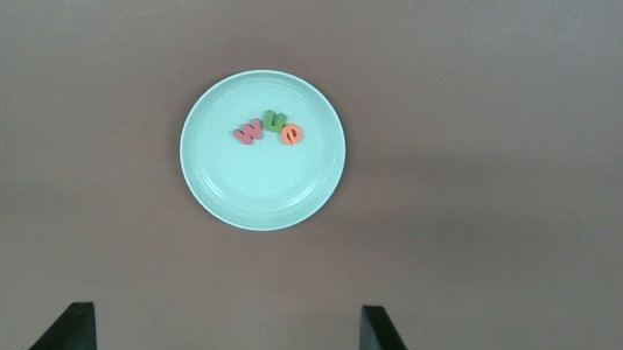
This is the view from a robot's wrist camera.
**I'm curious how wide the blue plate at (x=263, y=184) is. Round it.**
20 centimeters.

